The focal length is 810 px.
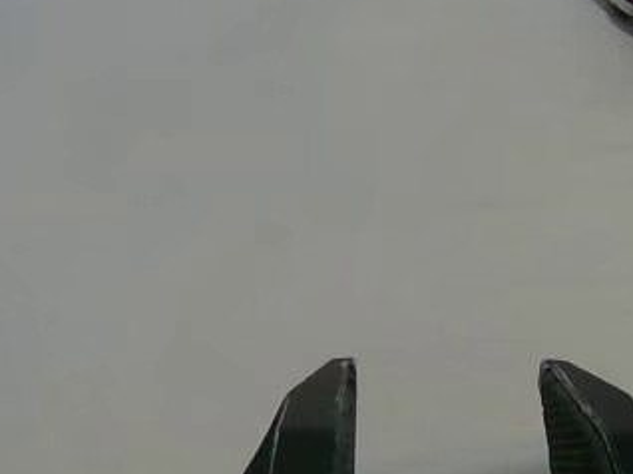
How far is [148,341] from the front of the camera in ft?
1.107

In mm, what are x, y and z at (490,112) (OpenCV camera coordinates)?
(91, -64, 426)

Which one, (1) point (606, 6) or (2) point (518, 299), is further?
(1) point (606, 6)

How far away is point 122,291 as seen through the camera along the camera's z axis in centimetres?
35.6

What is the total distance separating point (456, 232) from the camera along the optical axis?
0.374 m

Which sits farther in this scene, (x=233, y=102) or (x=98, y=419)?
(x=233, y=102)

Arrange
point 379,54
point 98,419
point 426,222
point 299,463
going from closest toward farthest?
point 299,463 < point 98,419 < point 426,222 < point 379,54

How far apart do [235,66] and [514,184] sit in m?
0.162

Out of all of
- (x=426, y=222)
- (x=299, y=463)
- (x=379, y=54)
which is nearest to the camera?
(x=299, y=463)

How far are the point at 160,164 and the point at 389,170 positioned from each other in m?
0.110

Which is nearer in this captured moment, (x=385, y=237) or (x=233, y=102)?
(x=385, y=237)

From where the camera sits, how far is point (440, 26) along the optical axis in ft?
1.536

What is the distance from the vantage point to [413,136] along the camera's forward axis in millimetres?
416

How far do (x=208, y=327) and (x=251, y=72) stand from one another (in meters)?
0.165

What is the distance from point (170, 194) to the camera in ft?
1.276

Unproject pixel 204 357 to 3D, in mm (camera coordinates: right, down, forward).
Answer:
(-44, 48, 328)

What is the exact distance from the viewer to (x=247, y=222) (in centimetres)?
37.3

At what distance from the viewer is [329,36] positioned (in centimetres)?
46.4

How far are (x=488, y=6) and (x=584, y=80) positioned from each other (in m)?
0.077

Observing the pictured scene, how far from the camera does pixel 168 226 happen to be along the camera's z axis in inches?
14.79

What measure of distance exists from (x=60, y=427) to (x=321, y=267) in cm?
12.1

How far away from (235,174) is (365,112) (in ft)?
0.257

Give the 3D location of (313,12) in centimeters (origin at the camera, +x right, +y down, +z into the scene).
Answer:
(-0.1, -12.7, 47.7)
